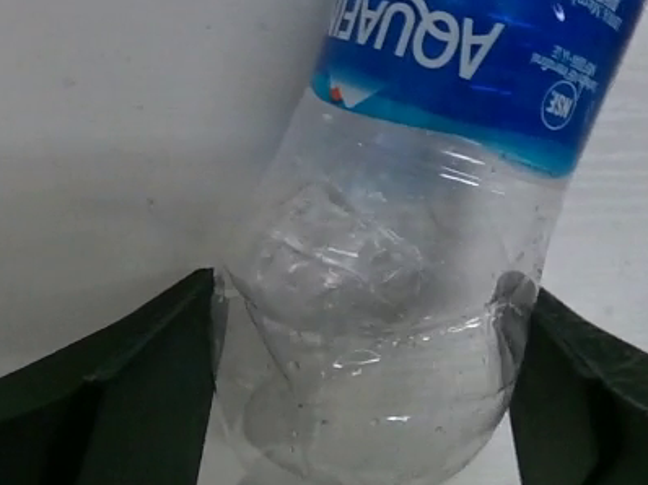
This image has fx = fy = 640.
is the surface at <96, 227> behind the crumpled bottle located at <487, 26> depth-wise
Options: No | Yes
Yes
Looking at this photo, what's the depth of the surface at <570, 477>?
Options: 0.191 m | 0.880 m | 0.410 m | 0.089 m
0.089 m
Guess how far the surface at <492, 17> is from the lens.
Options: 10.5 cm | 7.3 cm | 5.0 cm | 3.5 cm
10.5 cm
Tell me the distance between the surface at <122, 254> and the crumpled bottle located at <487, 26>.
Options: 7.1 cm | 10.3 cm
10.3 cm
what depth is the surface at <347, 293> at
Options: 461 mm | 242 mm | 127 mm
127 mm
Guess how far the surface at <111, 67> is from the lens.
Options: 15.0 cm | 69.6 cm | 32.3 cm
15.0 cm
